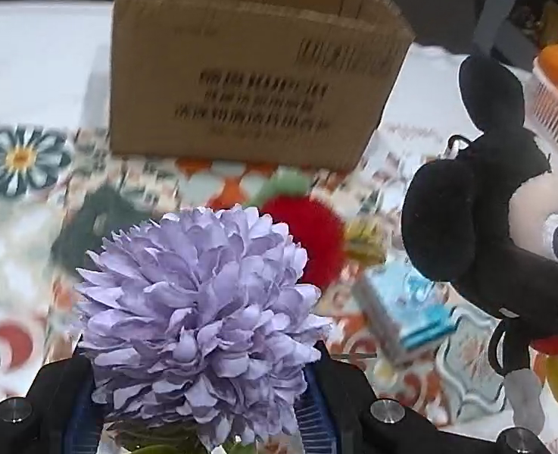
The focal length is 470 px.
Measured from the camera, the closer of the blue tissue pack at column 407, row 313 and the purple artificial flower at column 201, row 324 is the purple artificial flower.
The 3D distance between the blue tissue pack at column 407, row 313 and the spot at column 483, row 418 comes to 109 mm.
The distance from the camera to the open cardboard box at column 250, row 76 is 346 mm.
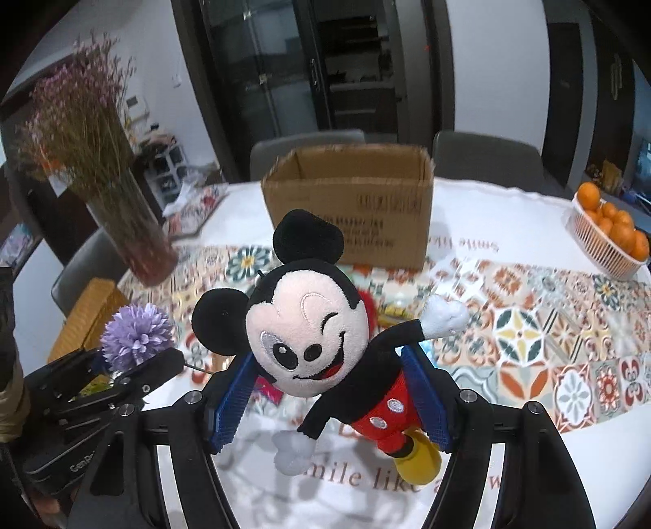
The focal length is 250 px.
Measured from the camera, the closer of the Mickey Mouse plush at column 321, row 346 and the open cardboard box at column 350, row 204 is the Mickey Mouse plush.
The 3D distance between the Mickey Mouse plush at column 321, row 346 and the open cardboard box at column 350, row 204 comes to 254 mm.
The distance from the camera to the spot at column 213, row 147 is 1484 mm.
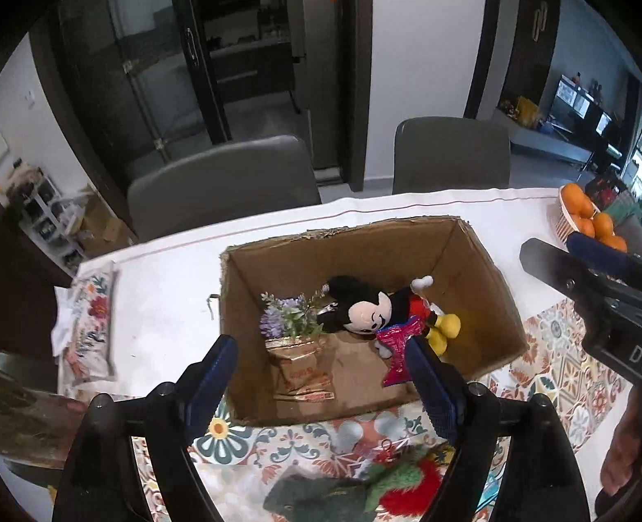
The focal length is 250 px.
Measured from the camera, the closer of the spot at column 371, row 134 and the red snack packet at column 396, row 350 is the red snack packet at column 396, row 350.
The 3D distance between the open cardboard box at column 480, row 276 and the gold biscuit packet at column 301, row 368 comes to 202 mm.
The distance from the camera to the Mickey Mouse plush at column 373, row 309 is 261 mm.
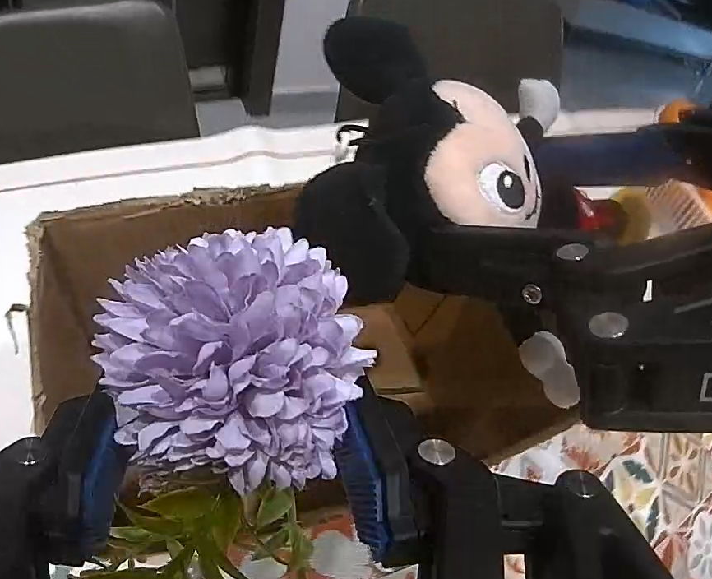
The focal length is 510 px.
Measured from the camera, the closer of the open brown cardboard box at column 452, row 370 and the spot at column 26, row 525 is the spot at column 26, row 525.
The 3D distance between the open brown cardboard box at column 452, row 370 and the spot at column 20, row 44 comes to 431 mm.
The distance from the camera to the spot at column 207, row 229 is 234 mm.
